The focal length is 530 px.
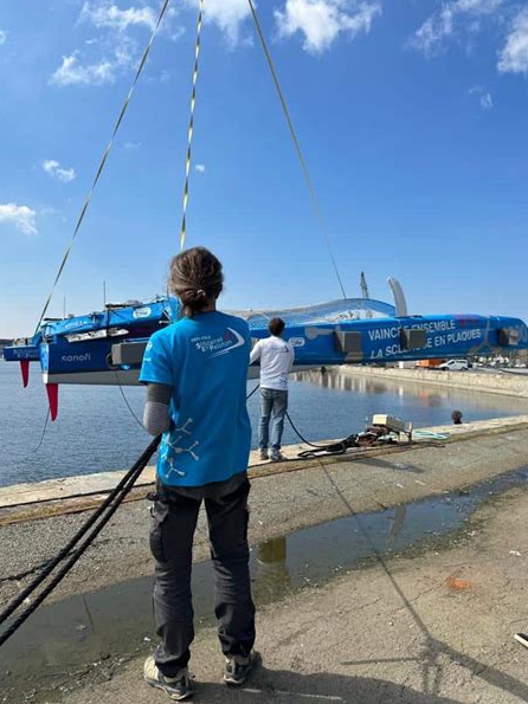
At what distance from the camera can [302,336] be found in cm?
737

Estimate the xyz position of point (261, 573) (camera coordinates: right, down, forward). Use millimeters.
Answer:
(-22, 1616, 3877)

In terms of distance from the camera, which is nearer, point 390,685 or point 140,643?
point 390,685

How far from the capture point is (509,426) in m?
11.3

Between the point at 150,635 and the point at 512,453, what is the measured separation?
7137 mm

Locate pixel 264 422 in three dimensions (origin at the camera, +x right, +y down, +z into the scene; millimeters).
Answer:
(8, 1015, 7559)

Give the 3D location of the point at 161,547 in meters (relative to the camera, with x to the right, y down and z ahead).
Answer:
(-0.49, 0.93, 2.52)

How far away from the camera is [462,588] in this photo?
142 inches

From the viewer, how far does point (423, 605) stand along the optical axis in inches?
132

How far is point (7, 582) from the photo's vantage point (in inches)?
140

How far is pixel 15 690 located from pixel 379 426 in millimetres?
7187

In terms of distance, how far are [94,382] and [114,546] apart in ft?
10.6

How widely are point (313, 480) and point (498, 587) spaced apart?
2790mm

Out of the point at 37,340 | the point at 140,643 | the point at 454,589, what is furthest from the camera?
the point at 37,340

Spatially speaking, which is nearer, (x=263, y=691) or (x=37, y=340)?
(x=263, y=691)

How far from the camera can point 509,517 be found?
5263mm

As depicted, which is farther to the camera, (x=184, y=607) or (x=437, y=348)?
(x=437, y=348)

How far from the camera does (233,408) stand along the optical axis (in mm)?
2649

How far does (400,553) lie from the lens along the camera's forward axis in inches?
169

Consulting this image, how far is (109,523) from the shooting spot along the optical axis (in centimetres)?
464

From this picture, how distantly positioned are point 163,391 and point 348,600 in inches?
77.4

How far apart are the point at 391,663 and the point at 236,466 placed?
1253 mm

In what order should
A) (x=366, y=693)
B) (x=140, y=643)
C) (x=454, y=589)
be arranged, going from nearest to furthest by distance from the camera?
(x=366, y=693)
(x=140, y=643)
(x=454, y=589)
